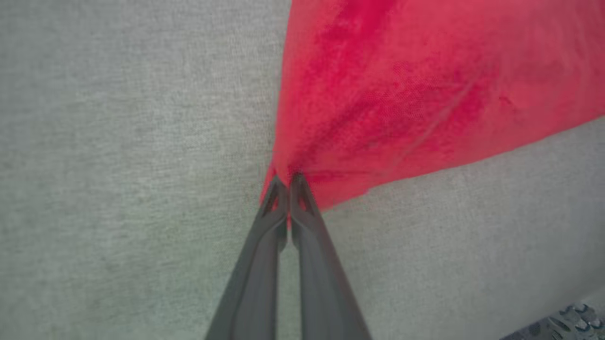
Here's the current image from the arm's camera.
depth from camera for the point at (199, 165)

That's 11.6 centimetres.

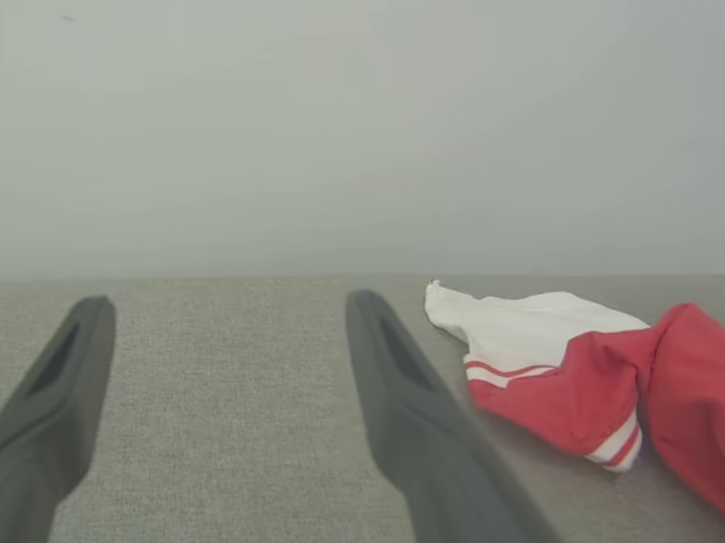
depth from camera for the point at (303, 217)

That's 60.5 centimetres.

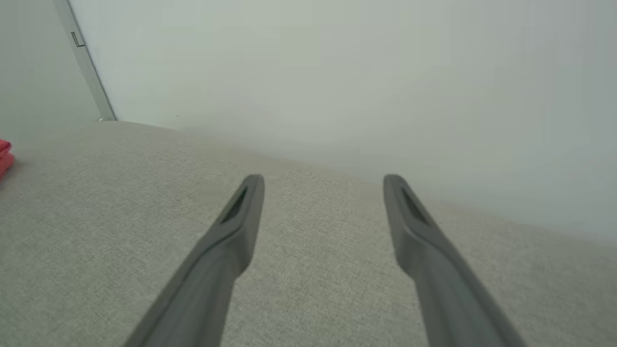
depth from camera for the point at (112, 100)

That's 82.6 centimetres.

